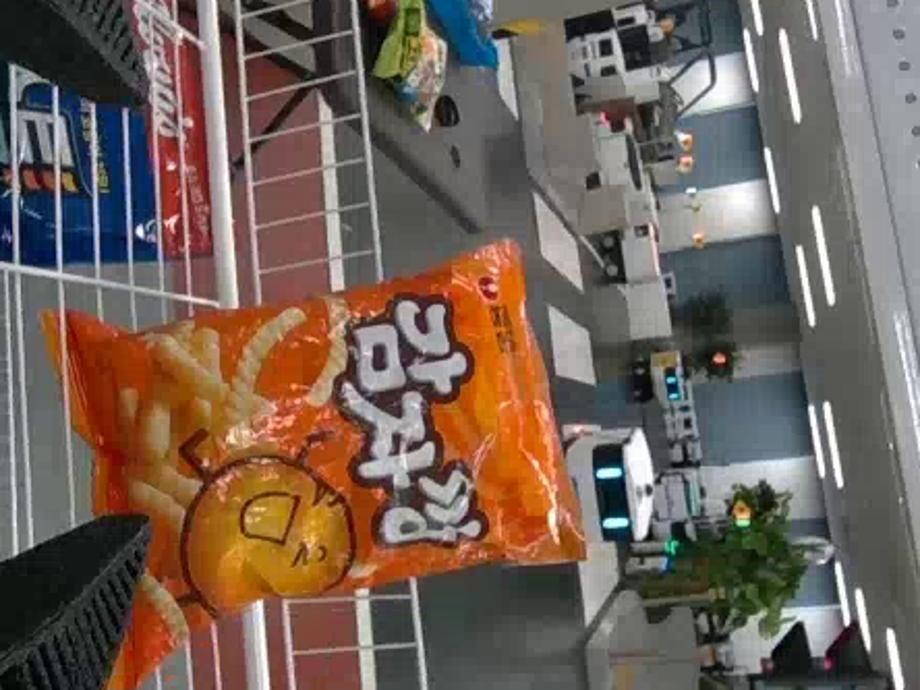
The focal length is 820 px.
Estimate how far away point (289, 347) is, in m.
0.364
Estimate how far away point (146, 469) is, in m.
0.339
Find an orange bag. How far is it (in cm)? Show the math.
Pixel: (330, 454)
Endpoints: (94, 501), (553, 420)
Size in pixels = √((553 - 94)² + (501 - 420)²) = 466 px
Physical size ≈ 21.6 cm
Distance from the camera = focal length · physical size / size in pixels = 820 · 21.6 / 466 = 38.0 cm
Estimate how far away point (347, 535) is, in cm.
36.6
